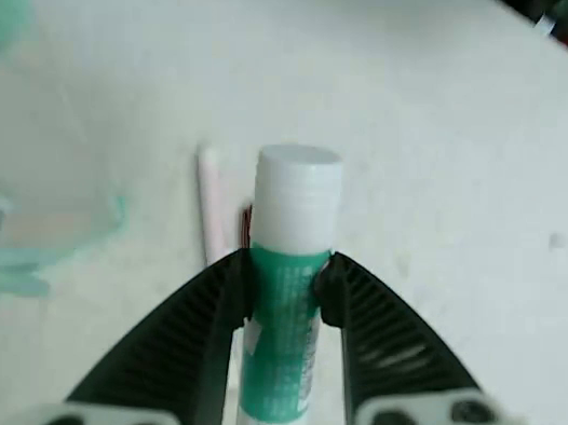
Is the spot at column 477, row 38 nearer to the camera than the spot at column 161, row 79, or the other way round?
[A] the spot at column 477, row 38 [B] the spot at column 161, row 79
[B] the spot at column 161, row 79
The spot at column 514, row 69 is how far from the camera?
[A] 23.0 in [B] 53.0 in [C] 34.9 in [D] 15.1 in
[D] 15.1 in
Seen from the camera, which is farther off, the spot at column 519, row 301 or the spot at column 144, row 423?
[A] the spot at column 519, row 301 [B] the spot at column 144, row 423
[A] the spot at column 519, row 301
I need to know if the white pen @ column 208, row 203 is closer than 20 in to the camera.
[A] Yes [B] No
[A] Yes
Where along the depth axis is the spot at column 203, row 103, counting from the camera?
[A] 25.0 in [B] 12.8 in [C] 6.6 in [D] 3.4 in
[B] 12.8 in
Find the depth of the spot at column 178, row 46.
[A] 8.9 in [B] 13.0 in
[B] 13.0 in
